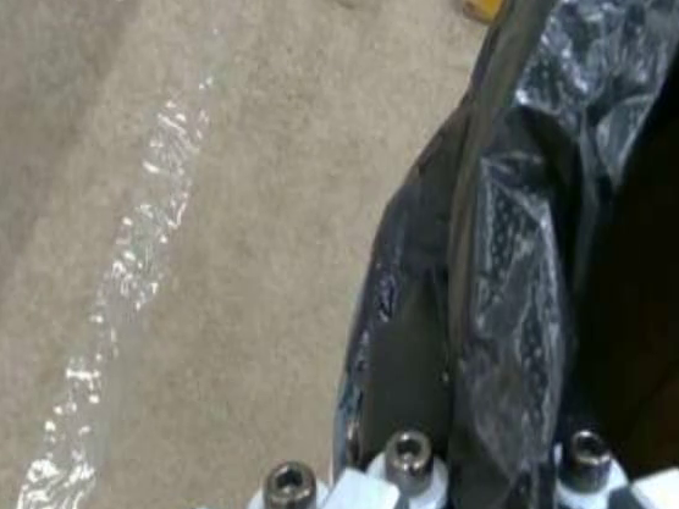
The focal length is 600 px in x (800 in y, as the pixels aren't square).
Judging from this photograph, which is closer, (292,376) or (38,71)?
(292,376)

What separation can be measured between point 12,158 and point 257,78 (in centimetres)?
24.0

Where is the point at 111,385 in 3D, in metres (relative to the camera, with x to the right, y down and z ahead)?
(-0.188, 0.083, 0.515)

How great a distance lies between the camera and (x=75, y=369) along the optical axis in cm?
51.6

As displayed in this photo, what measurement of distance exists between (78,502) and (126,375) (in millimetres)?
85

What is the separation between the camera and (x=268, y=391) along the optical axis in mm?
533

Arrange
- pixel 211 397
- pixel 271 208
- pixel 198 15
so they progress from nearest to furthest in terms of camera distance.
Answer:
1. pixel 211 397
2. pixel 271 208
3. pixel 198 15

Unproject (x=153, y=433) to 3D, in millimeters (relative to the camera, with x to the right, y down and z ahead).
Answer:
(-152, 112, 504)

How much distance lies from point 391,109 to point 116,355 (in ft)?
1.164

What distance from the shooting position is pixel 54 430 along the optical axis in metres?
0.494

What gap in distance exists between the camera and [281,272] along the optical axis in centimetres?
58.4

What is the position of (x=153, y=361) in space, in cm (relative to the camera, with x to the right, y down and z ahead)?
(-15.8, 7.0, 52.8)

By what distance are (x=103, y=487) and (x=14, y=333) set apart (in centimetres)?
12.6

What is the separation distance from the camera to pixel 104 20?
0.670 m

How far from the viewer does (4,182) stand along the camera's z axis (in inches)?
22.60

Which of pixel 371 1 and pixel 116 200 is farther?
pixel 371 1

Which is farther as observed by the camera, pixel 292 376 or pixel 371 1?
pixel 371 1

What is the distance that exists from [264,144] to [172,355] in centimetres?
19.8

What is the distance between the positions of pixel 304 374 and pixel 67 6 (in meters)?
0.390

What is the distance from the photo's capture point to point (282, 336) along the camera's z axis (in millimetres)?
558

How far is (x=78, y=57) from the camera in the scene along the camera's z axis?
643 millimetres

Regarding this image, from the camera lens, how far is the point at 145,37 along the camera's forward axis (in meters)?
0.669

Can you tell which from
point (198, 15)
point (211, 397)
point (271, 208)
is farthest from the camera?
point (198, 15)
